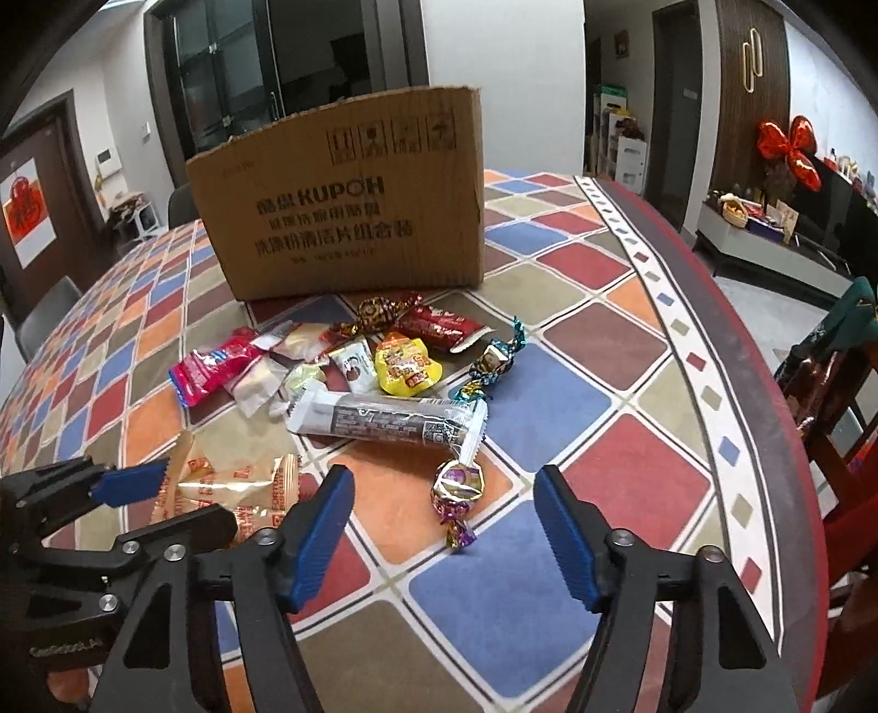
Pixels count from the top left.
To pick up the yellow packet at (406, 369), how wide is it across?
[a] 0.8 cm
[b] 3.3 cm
[c] 1.6 cm
[d] 6.8 cm
b
the depth at the yellow packet at (406, 369)?
[a] 8.6 cm
[b] 17.9 cm
[c] 2.0 cm
[d] 4.1 cm
b
Estimate the camera's range to the cardboard box at (364, 191).
[a] 9.5 cm
[b] 2.2 cm
[c] 19.4 cm
[d] 4.6 cm
c
